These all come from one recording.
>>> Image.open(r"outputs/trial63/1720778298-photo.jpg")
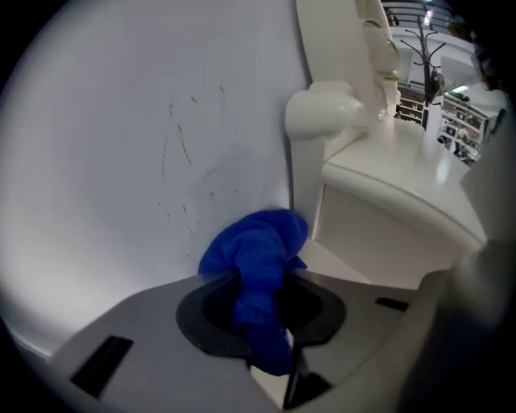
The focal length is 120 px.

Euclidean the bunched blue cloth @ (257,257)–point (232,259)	2.1 cm
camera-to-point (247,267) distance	7.9 cm
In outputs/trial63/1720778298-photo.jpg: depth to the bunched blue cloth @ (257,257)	8.1 cm
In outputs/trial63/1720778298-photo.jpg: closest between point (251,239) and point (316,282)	point (316,282)
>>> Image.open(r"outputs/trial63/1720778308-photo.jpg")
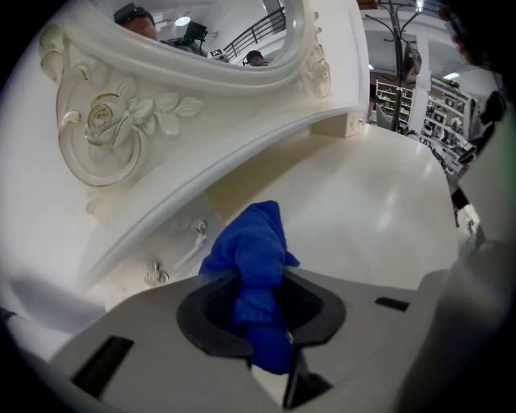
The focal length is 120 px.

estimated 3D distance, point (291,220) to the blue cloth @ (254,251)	8.0 cm
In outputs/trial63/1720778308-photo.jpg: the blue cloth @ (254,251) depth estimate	8.6 cm
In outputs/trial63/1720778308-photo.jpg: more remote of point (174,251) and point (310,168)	point (310,168)
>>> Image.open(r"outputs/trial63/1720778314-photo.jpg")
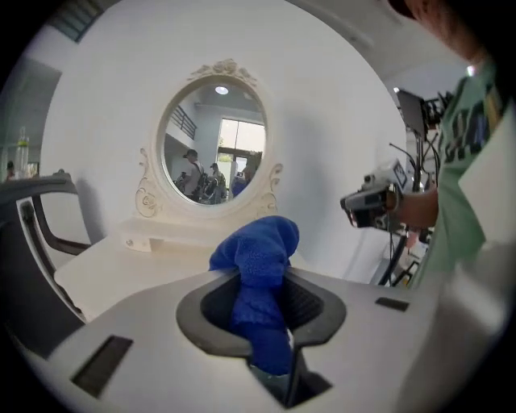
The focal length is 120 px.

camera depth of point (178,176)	48.6 cm
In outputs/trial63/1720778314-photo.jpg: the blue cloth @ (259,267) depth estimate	7.8 cm
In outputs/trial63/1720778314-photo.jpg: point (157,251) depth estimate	39.9 cm
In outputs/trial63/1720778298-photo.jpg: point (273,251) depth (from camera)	8.5 cm
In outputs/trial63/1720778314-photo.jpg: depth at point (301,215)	63.2 cm
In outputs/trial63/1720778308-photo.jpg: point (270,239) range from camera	9.4 cm
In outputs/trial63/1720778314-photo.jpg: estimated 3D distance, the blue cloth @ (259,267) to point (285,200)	54.0 cm
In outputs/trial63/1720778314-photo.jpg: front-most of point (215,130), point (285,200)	point (215,130)
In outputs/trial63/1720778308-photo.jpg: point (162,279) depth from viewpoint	10.0 cm
